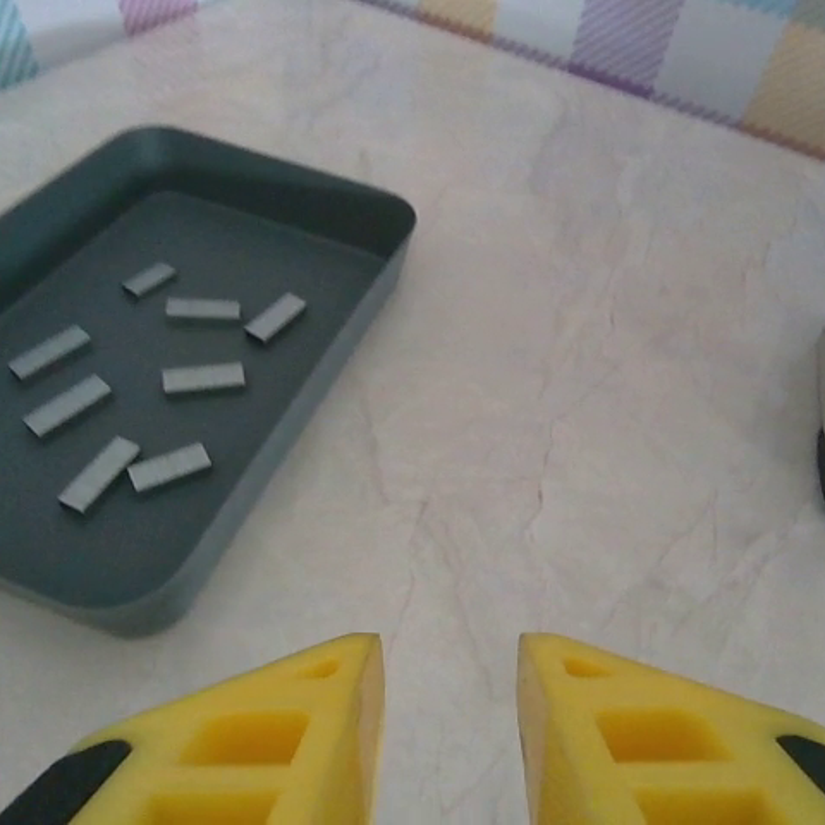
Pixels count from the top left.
> Would the staples survive a crop that discards everything to the left of the gripper?
A) yes
B) no
B
> Measuring x from the photo's centre, increasing to the right, is the staples's horizontal error positive or negative?
A) positive
B) negative
B
